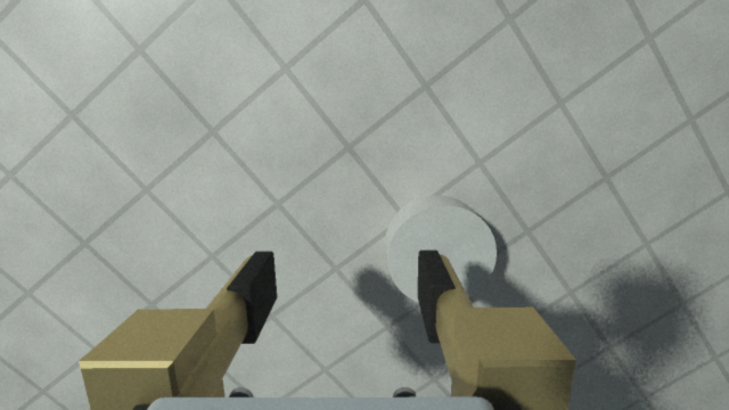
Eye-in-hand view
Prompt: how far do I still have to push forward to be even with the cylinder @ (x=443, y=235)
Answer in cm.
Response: About 4.8 cm.

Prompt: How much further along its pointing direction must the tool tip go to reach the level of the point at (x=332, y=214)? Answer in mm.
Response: The point at (x=332, y=214): 68 mm.

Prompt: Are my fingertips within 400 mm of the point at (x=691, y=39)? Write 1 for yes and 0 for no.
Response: 1

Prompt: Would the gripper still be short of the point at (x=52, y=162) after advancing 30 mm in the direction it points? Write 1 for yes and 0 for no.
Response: 1

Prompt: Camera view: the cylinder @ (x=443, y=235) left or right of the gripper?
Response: The cylinder @ (x=443, y=235)? right.

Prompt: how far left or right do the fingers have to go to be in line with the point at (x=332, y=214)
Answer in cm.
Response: It comes to 1.3 cm left.

